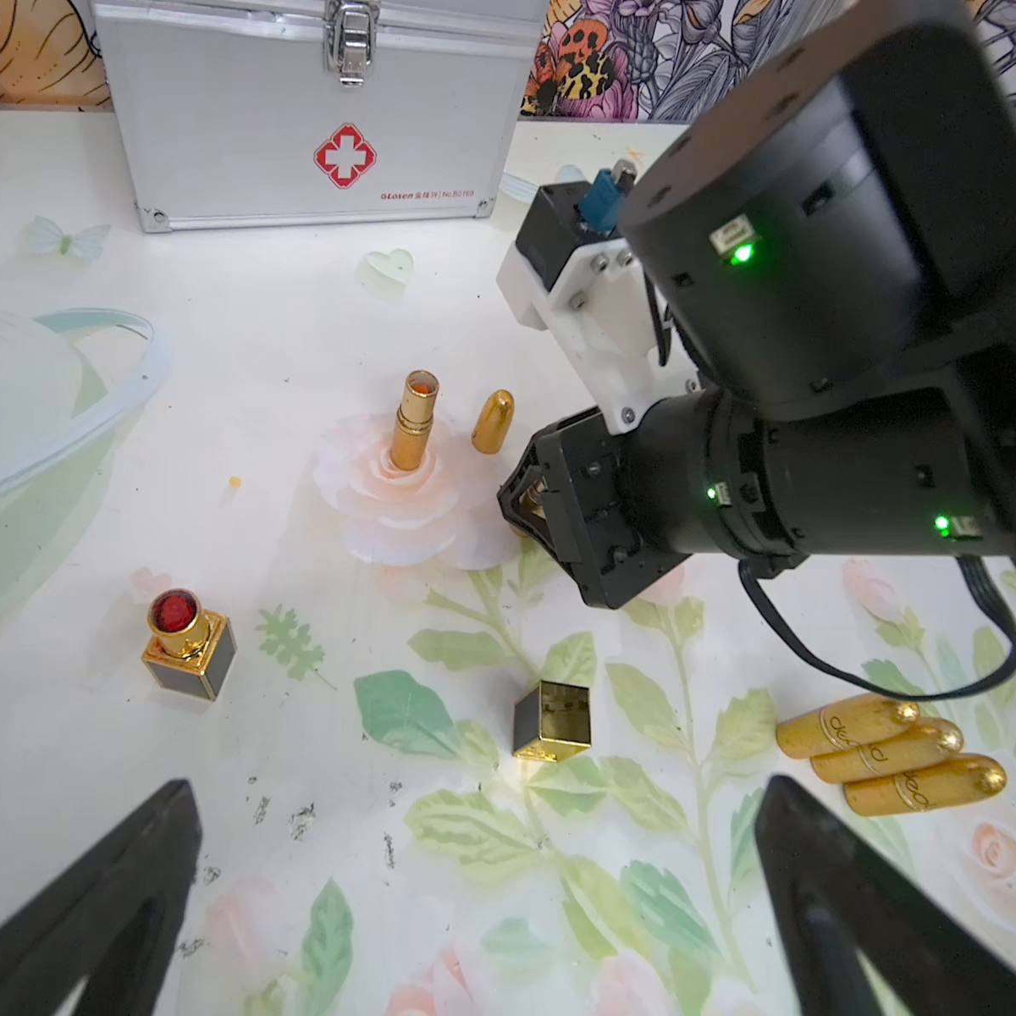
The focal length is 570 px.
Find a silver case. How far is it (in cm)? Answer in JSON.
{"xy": [234, 100], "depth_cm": 32.3}
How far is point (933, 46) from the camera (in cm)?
9.1
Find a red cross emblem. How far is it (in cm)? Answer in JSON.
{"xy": [347, 157], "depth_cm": 37.7}
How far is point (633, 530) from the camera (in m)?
0.217
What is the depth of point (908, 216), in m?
0.109
